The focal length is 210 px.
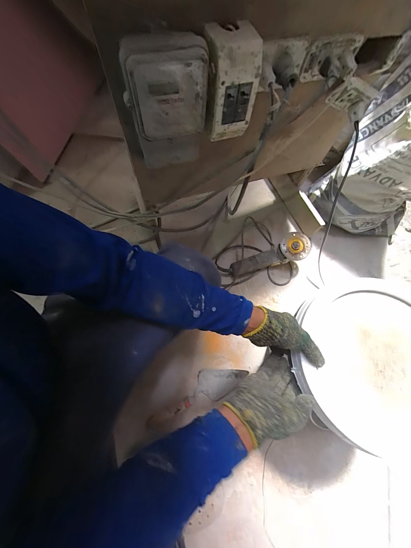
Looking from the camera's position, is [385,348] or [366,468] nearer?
[385,348]

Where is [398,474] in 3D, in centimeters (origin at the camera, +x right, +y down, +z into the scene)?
(52.5, 54.7, 56.7)

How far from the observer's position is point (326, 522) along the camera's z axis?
0.544 meters

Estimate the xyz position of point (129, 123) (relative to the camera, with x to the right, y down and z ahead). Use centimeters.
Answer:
(-13.3, -26.3, 36.3)

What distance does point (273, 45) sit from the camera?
337 millimetres

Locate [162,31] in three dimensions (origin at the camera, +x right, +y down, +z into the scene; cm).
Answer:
(-5.6, -31.4, 26.9)

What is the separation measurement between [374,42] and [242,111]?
1.015 ft

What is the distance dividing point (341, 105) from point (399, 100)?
11.73 inches

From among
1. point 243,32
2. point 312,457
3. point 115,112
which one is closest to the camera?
point 243,32

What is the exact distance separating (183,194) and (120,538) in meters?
0.620

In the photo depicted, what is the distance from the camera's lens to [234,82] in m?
0.311

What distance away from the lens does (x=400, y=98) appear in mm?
588

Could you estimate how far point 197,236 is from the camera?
2.886 ft

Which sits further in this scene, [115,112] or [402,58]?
[115,112]

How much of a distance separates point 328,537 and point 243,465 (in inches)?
10.10

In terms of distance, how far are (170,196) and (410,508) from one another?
41.39 inches

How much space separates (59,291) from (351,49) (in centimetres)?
64.1

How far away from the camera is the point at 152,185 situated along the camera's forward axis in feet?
1.746

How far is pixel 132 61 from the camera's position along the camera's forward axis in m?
0.266

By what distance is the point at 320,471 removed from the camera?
1.874 feet

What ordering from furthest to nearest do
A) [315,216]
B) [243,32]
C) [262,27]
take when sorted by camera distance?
[315,216]
[262,27]
[243,32]

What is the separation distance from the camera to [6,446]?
0.662 ft

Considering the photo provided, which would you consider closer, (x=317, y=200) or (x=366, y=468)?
(x=366, y=468)
